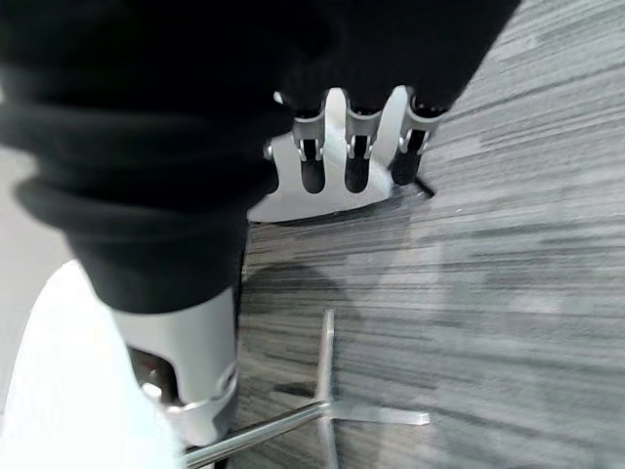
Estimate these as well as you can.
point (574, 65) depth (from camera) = 55.7 centimeters
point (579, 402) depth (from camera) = 47.0 centimeters
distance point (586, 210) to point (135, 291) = 68.7 centimeters
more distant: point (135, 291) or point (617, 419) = Point (617, 419)
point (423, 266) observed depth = 67.1 centimeters
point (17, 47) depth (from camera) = 4.2 centimeters
